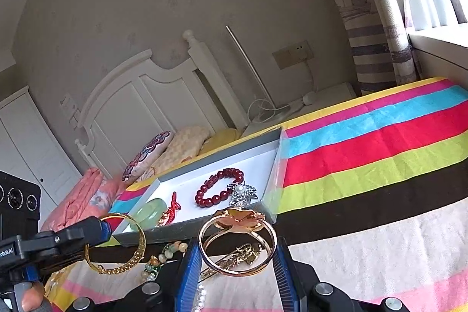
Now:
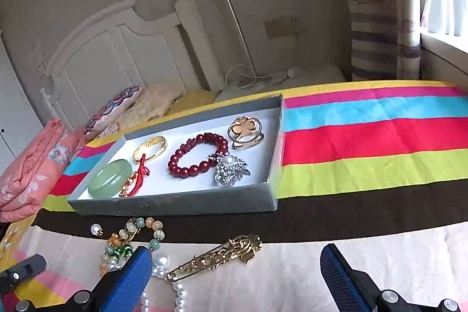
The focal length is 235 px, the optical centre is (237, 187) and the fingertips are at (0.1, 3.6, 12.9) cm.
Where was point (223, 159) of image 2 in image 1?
[236, 188]
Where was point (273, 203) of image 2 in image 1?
[272, 218]
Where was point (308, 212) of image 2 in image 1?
[300, 221]
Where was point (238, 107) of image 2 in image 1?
[251, 142]
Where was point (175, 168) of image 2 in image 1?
[201, 200]
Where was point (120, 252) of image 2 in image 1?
[157, 269]
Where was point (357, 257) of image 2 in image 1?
[336, 251]
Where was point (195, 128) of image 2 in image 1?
[218, 165]
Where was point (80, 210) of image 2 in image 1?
[125, 242]
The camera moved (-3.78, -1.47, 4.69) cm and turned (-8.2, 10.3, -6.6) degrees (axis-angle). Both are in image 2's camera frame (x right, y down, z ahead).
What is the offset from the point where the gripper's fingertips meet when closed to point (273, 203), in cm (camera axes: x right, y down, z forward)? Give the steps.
Match in image 1: (272, 218)
Lens distortion: small
Without the rotation = (272, 218) rotated by (8.2, -10.3, 6.6) degrees = (228, 185)
Disparity in x = 228 - 273 = -45 px
Pixels from centre = 228 - 237 = -9 px
Depth = (focal length * move right - pixels from centre * move ahead) / disparity = (235 * (-3.78) - (-9) * 4.69) / (-45) = (-888.3 - (-42.21)) / (-45) = -846.09 / (-45) = 18.8 cm
Right of the camera = (x - centre x) * depth / focal length = (273 - 237) * 18.8 / 235 = 2.9 cm
Down from the camera = (y - centre y) * depth / focal length = (203 - 187) * 18.8 / 235 = 1.3 cm
Offset = (right, down, depth) - fingertips = (2.9, 1.3, 18.8) - (0.1, 3.6, 12.9) = (2.8, -2.3, 5.9) cm
Would closing now pinch that exact spot? no
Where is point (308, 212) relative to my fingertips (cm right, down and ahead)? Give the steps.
Match in image 1: (300, 221)
Lens distortion: small
Without the rotation = (300, 221) rotated by (8.2, -10.3, 6.6) degrees = (254, 191)
Disparity in x = 254 - 308 = -54 px
Pixels from centre = 254 - 237 = 17 px
Depth = (focal length * move right - pixels from centre * move ahead) / disparity = (235 * (-3.78) - 17 * 4.69) / (-54) = (-888.3 - 79.73) / (-54) = -968.03 / (-54) = 17.9 cm
Right of the camera ≈ 5.6 cm
Down from the camera ≈ 2.0 cm
Offset = (right, down, depth) - fingertips = (5.6, 2.0, 17.9) - (0.1, 3.6, 12.9) = (5.5, -1.6, 5.0) cm
Would closing now pinch that exact spot? no
